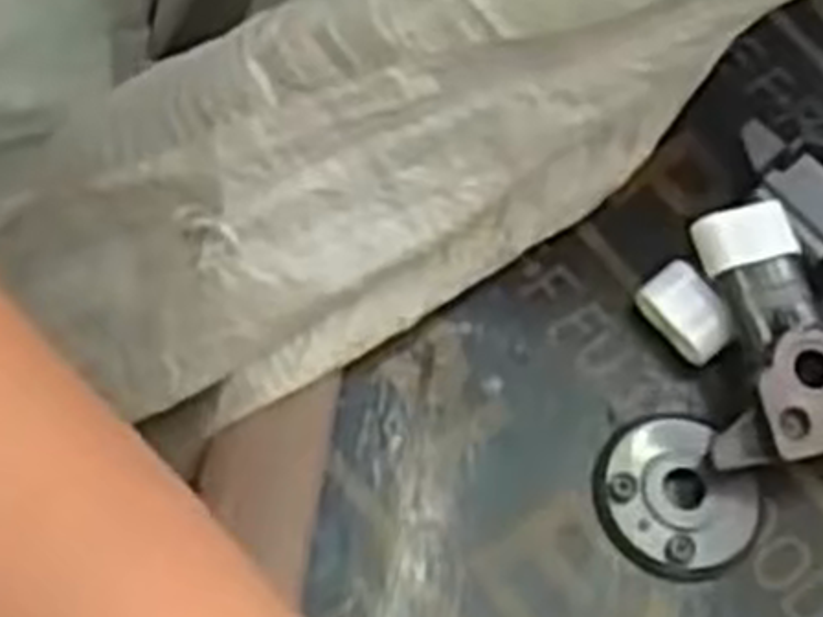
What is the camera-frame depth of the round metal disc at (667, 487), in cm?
37.2
